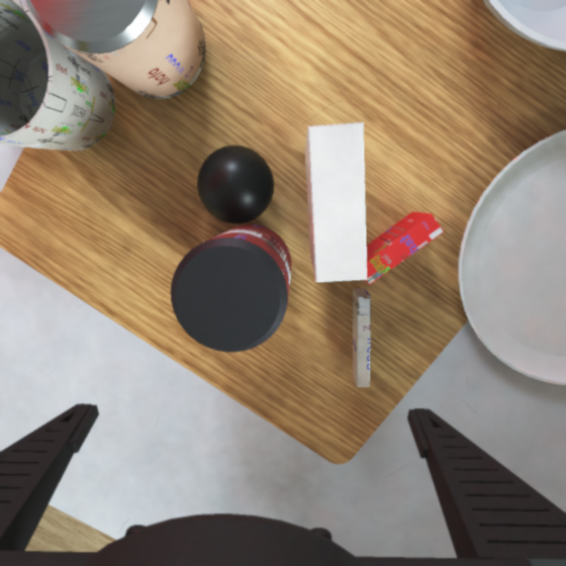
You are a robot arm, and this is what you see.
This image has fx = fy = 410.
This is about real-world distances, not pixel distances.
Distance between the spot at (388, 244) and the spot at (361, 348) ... 0.089 m
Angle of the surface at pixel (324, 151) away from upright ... 90 degrees
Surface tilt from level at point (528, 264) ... 0 degrees
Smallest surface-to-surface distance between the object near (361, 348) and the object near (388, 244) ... 0.013 m
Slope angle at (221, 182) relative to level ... 11 degrees
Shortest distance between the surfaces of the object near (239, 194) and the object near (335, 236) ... 0.024 m
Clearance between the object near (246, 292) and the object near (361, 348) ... 0.054 m
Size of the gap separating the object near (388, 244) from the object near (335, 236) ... 0.005 m
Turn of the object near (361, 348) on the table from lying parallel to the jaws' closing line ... 88 degrees
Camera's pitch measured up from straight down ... 12 degrees
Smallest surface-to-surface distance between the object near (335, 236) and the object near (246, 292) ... 0.016 m
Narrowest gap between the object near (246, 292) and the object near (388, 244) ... 0.047 m
